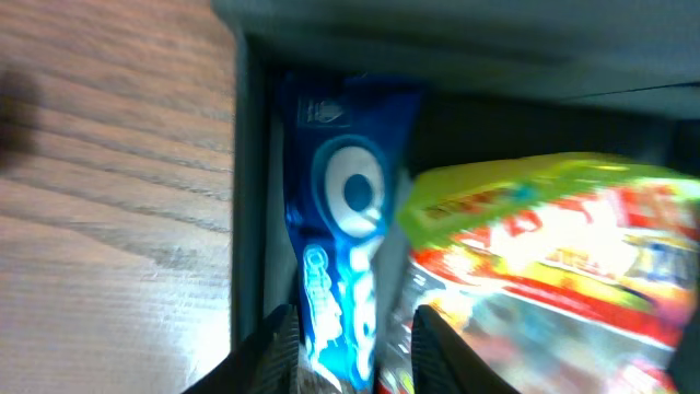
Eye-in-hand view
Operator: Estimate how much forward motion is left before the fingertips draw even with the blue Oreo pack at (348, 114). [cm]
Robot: 6.4
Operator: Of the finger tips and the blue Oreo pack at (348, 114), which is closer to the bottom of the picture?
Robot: the finger tips
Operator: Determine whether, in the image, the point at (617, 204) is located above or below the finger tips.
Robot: above
